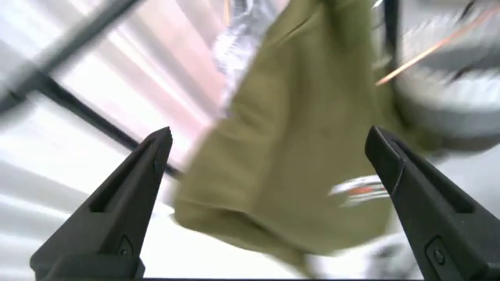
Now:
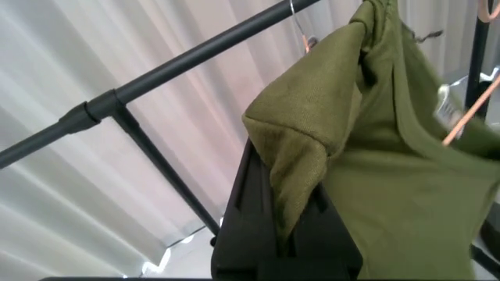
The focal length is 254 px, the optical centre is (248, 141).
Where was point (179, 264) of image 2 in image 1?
[165, 227]
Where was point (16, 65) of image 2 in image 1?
out of view
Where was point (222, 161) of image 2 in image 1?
[177, 121]
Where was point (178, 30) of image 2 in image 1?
out of view
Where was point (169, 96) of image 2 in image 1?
[98, 64]
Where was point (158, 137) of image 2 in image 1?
[103, 113]
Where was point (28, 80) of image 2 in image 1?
out of view
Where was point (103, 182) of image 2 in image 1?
[60, 173]
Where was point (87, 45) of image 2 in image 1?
out of view
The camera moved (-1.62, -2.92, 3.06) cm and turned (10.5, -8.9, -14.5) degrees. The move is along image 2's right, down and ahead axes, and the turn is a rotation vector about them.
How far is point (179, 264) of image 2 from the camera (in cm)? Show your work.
In image 1: (165, 227)
Lens distortion: small
With the camera's turn undone = (165, 227) rotated by (-10.5, 8.9, 14.5) degrees = (177, 257)
Disparity in y = 257 − 264 = -7 px, too small to triangulate
Depth ≈ 148.9 cm
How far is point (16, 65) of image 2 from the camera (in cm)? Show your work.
In image 1: out of view, so can't triangulate
Depth ≈ 86.8 cm
